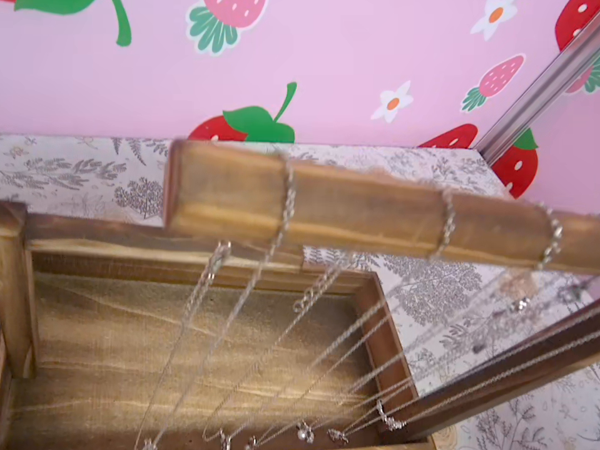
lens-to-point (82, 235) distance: 16.4 centimetres.
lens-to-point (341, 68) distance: 49.8 centimetres.
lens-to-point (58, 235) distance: 16.1 centimetres.
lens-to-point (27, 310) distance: 19.5 centimetres.
